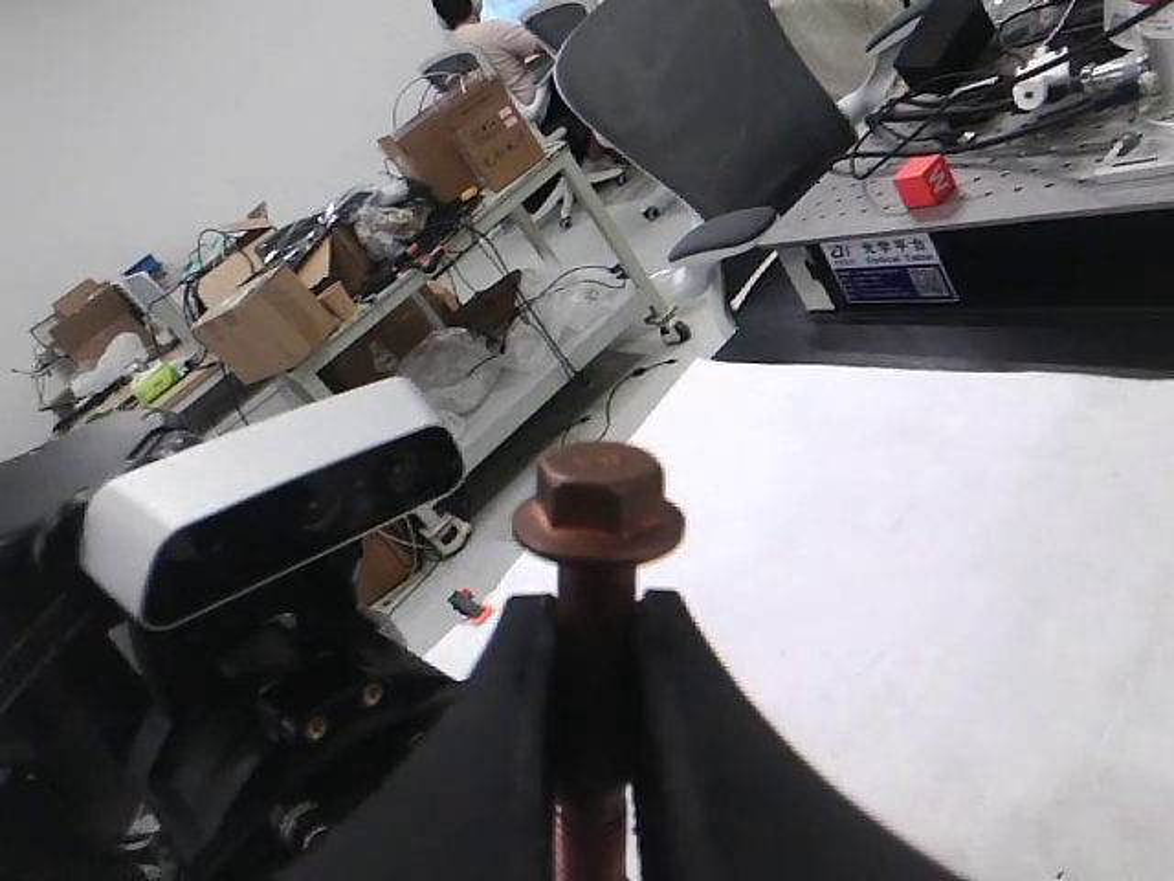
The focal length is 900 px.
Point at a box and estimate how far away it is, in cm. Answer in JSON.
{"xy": [263, 331], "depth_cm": 217.4}
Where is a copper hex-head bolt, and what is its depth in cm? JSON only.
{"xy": [600, 518], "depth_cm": 9.7}
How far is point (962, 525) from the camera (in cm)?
51.3
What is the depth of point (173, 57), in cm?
345.5
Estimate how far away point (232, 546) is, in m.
0.188
